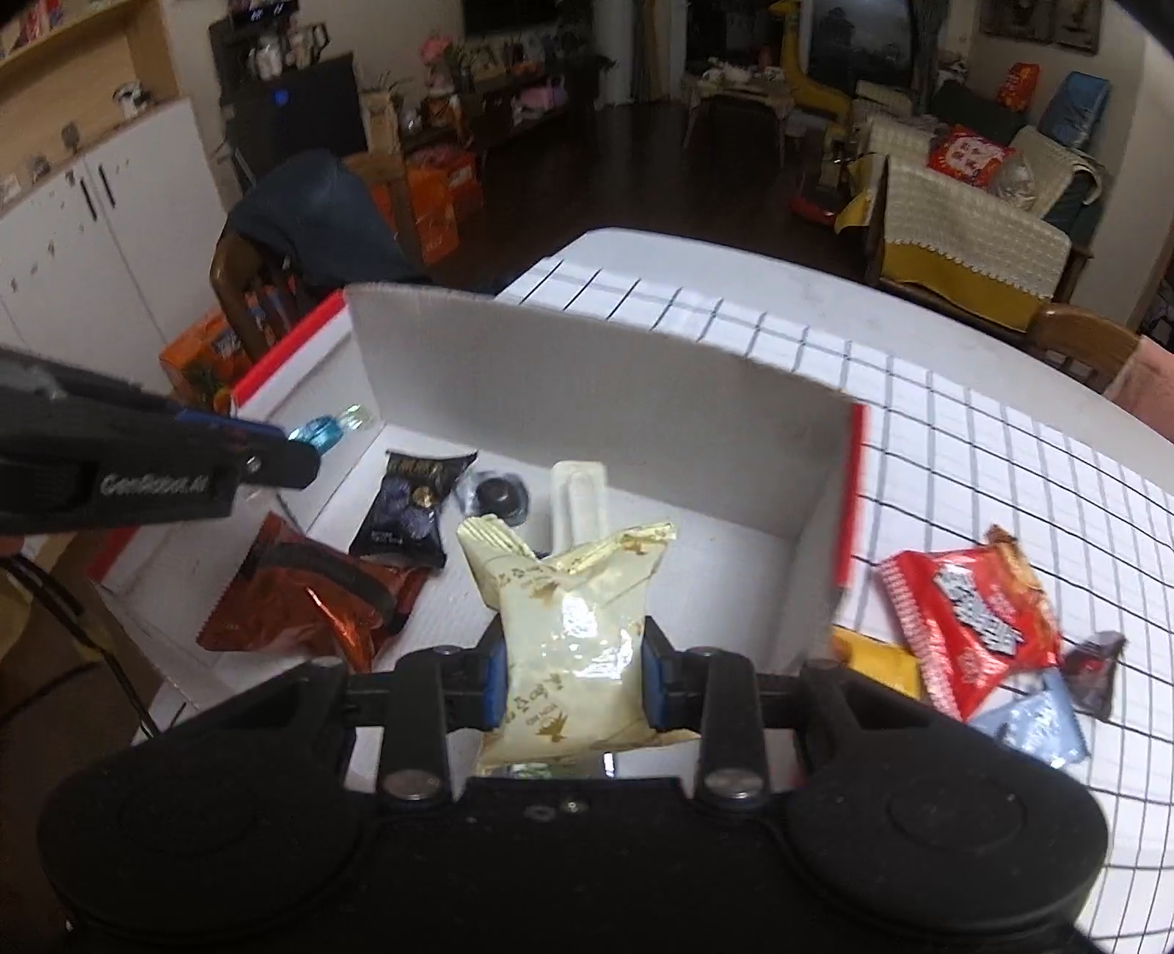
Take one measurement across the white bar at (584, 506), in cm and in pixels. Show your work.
True size ≈ 2.7 cm
Edge pixels: (551, 507), (608, 506)
Size in pixels = √((608 − 551)² + (507 − 506)²) = 57 px
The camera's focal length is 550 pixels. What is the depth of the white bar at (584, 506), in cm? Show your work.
Depth = focal length × true size / size in pixels = 550 × 2.7 / 57 = 26.1 cm
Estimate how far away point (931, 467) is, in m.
0.323
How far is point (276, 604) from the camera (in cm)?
22.1
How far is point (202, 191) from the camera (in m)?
1.263
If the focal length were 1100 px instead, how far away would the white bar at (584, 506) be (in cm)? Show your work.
Depth = focal length × true size / size in pixels = 1100 × 2.7 / 57 = 52.1 cm
